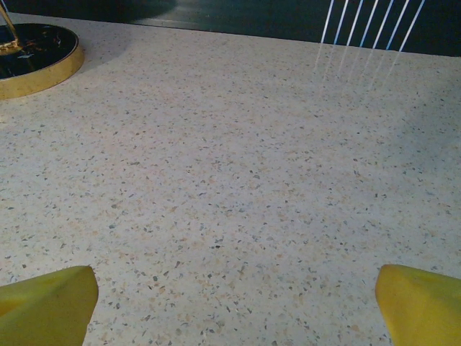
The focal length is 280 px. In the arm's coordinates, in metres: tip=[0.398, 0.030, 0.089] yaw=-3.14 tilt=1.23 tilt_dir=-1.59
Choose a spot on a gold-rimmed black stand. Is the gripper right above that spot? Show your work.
Gold-rimmed black stand: pixel (40, 54)
Going straight down, the gripper lands at: (228, 342)
Gap right in the picture: about -0.217 m
Gap up in the picture: about 0.280 m
Picture right, in the arm's axes = (cos(yaw), sin(yaw)) = (cos(-3.14), sin(-3.14)) = (-1.000, -0.002)
Picture up, in the arm's axes = (-sin(yaw), cos(yaw)) = (0.002, -1.000)
Move = gap right * picture right + gap up * picture up = -0.217 * (-1.000, -0.002) + 0.280 * (0.002, -1.000) = (0.218, -0.280) m
Target = tip + move = (0.398, 0.030) + (0.218, -0.280) = (0.616, -0.250) m
Length of the move = sqrt(0.218^2 + (-0.280)^2) = 0.355 m
Lined up (within 0.02 m)? 0.355 >= 0.02, so no
